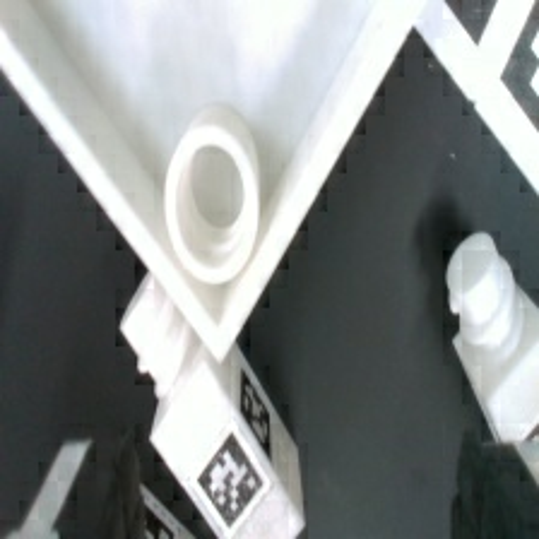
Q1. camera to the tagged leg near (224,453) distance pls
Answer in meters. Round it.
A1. About 0.16 m

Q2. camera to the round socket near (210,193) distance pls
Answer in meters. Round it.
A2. About 0.16 m

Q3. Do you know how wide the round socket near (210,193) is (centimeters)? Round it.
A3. About 3 cm

